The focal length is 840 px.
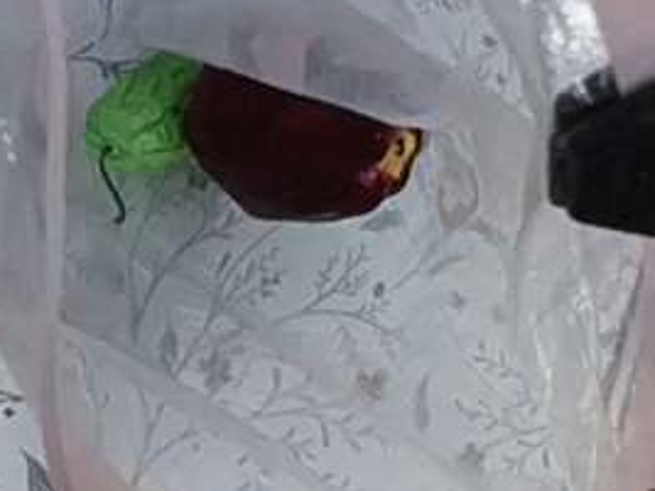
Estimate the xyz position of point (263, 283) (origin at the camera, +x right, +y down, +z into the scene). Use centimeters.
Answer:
(-2.8, 1.7, 36.7)

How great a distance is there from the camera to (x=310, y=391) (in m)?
0.359

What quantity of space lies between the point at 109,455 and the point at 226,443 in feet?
0.161

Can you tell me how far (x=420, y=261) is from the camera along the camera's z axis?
1.317 ft

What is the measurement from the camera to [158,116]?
1.034 ft

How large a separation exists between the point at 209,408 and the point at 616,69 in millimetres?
272

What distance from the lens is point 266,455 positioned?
0.342m

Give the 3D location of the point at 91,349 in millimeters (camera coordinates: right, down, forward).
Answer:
(-93, 43, 324)

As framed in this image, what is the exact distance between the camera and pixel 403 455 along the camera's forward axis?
36.6 cm

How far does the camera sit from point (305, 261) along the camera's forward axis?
37.8 centimetres

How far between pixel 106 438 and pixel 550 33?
0.268 meters

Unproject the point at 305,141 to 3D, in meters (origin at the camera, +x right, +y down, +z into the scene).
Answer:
(-0.008, -0.036, 0.285)

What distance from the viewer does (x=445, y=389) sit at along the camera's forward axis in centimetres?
38.5

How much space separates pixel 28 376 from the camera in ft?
0.963

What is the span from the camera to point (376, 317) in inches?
15.09
